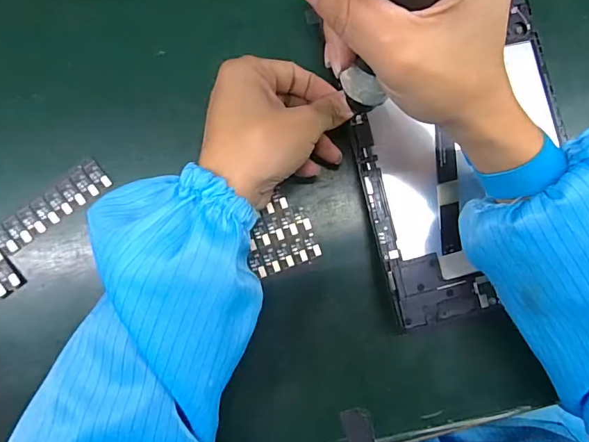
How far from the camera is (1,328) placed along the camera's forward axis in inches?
12.38

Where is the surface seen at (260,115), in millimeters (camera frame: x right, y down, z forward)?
(-17, -59, 243)

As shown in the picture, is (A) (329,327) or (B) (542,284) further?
(A) (329,327)

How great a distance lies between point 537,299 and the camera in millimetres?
214

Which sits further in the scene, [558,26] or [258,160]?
[558,26]

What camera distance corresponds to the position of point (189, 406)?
23.5 cm

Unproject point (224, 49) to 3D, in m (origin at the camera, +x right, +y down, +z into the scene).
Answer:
(-0.049, -0.128, 0.327)

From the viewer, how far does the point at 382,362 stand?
30.3 cm

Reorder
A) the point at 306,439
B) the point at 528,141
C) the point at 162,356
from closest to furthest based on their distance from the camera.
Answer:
1. the point at 528,141
2. the point at 162,356
3. the point at 306,439

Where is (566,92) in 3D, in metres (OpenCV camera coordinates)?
(0.215, -0.101, 0.304)

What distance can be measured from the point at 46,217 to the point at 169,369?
15.9 cm

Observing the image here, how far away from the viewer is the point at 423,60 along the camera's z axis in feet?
0.524

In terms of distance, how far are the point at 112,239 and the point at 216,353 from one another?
0.251 feet

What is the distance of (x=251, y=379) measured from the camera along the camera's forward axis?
1.004 ft

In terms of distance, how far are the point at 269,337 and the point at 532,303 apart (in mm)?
173

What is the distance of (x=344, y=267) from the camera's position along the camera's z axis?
12.16 inches

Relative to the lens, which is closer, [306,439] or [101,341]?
[101,341]

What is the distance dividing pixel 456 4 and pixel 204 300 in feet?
0.569

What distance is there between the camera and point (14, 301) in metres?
0.317

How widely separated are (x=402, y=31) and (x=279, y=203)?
0.576 feet

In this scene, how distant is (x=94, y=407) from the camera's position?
22.8cm

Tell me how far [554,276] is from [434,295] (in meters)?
0.093

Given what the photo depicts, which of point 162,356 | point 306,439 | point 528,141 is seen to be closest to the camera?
point 528,141
